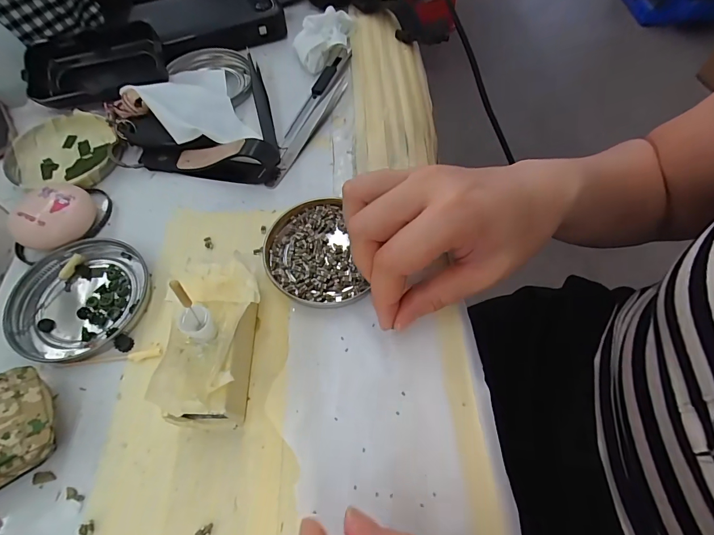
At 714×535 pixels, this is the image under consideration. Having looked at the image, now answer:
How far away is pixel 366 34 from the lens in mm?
352

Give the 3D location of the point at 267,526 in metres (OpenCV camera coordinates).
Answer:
(-0.042, 0.121, 0.175)

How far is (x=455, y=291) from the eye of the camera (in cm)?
20.0

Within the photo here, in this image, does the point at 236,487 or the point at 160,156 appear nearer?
the point at 236,487

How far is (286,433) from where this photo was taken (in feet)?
0.632

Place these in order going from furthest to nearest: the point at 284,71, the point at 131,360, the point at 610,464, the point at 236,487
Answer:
1. the point at 284,71
2. the point at 610,464
3. the point at 131,360
4. the point at 236,487

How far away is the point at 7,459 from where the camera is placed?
170mm

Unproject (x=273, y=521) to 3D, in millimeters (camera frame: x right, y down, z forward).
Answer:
(-39, 119, 176)

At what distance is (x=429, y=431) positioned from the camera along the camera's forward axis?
0.637 feet

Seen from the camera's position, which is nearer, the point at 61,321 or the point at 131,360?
the point at 131,360

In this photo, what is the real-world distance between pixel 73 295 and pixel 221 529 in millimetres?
205

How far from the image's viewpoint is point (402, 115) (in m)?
0.302

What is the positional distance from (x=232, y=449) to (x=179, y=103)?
0.253 metres

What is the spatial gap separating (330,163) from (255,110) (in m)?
0.085

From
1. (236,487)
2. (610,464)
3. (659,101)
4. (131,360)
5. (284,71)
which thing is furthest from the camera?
(659,101)

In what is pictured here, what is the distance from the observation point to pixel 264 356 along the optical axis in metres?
0.213

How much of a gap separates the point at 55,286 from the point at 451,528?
0.866 feet

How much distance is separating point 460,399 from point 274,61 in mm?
331

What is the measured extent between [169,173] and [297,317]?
15.6 centimetres

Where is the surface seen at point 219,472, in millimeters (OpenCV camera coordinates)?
(-68, 102, 186)

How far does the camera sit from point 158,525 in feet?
0.577

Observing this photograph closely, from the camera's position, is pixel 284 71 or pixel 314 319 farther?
pixel 284 71

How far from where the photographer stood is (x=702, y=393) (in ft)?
0.622
